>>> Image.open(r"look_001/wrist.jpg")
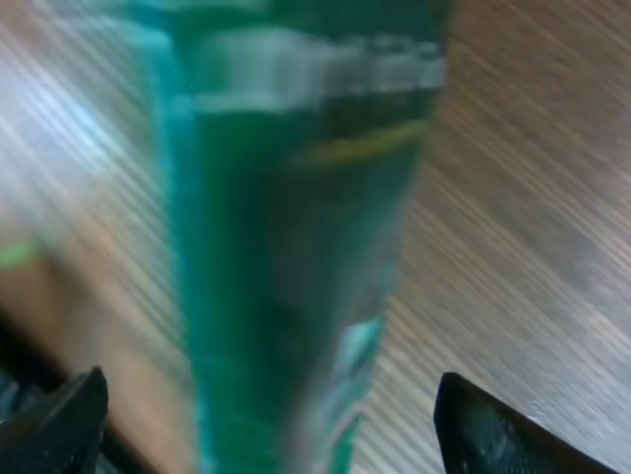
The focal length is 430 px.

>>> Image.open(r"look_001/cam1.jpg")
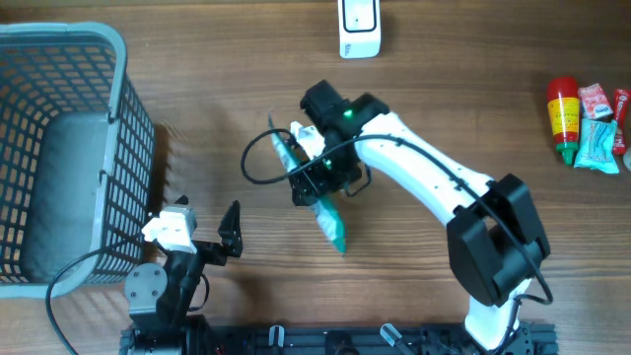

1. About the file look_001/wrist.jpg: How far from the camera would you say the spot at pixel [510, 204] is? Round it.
0.15 m
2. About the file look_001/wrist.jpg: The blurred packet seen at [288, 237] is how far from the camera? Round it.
0.18 m
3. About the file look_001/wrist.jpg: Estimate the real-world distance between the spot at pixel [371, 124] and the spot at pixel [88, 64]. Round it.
0.13 m
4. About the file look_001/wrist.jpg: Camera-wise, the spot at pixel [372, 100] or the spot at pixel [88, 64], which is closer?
the spot at pixel [372, 100]
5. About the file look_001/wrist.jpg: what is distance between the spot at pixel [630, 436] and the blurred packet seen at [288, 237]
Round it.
0.14 m
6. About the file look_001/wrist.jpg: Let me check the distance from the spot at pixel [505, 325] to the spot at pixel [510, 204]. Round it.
0.04 m
